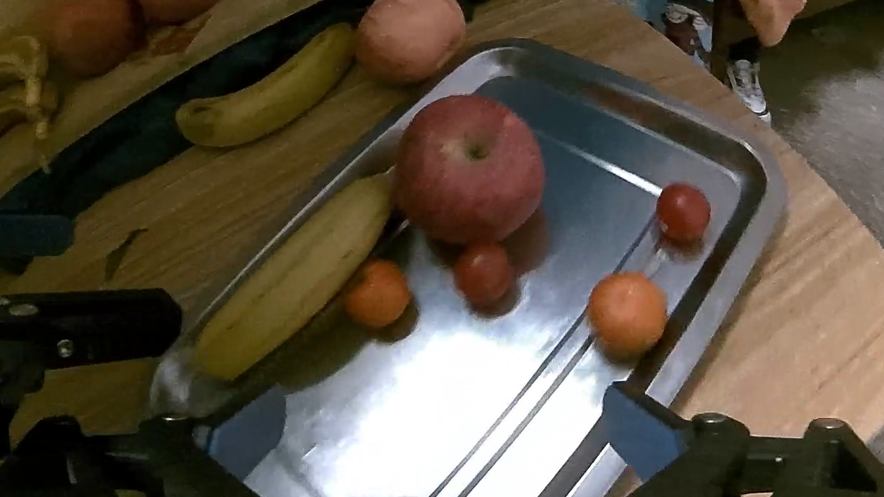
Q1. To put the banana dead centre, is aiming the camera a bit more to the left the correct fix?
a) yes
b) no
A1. a

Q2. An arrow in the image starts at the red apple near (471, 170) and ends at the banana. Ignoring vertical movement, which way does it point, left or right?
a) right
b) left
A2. b

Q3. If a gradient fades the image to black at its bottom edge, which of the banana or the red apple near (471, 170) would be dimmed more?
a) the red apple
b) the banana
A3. b

